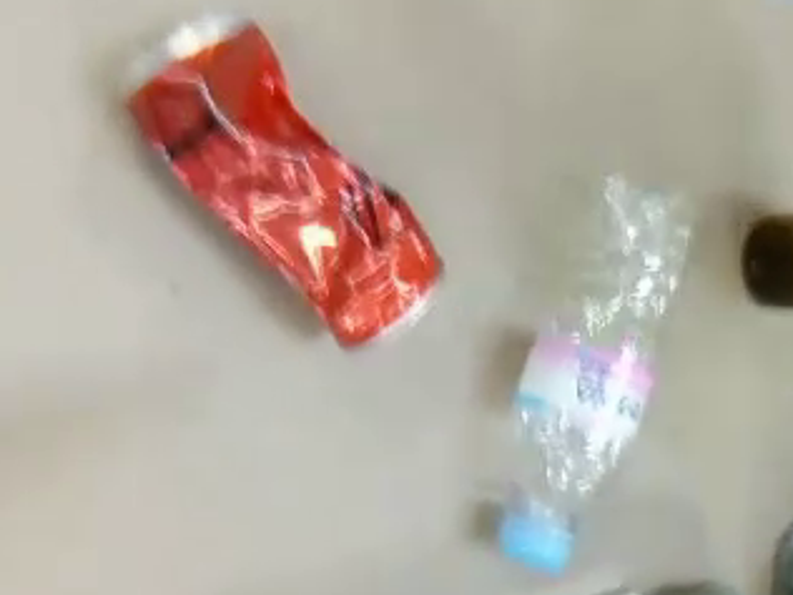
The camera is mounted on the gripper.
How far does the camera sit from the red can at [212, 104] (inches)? 11.1 in
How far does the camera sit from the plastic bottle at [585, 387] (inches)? 14.6 in
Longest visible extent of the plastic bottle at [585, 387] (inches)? 6.7 in
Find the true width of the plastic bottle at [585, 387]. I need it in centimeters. 5.5 cm
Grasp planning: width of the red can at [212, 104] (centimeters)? 4.4 cm
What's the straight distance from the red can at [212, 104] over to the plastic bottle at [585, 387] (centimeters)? 18.5 cm
